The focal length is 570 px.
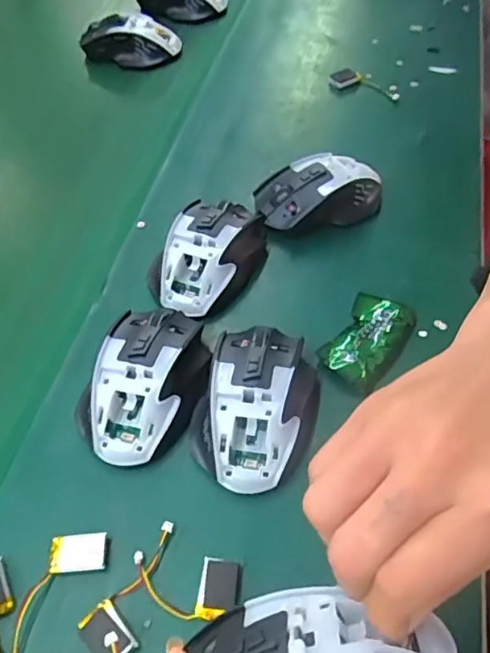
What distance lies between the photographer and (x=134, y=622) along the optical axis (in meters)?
0.318

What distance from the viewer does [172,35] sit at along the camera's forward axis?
0.710 meters

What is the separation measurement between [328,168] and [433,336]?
0.569 ft

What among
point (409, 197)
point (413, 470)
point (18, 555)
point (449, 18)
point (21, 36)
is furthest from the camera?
point (21, 36)

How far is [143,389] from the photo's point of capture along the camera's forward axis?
370 millimetres

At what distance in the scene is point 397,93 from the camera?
61.0 cm

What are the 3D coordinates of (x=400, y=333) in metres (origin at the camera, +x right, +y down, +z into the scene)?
(0.115, 0.005, 0.415)

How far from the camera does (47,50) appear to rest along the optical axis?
1087 millimetres

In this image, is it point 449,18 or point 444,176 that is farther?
point 449,18

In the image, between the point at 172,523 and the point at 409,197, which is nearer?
the point at 172,523

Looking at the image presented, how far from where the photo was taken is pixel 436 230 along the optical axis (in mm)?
508

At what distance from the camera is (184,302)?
43.7 cm

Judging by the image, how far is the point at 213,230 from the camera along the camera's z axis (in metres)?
0.448

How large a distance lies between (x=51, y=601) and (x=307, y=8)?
73.7cm

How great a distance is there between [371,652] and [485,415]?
9.4 cm

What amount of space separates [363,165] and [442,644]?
1.329 ft

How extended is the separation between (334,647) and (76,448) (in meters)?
0.230

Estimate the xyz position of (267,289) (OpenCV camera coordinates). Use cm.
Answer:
(1.8, -2.9, 45.7)

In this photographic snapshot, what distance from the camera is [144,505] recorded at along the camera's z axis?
35.7cm

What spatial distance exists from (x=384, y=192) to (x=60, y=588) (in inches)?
15.76

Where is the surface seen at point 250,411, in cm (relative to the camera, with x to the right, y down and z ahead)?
(0.3, 5.3, 35.4)

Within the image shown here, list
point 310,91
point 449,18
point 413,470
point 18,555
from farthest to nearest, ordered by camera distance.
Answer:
point 449,18 → point 310,91 → point 18,555 → point 413,470
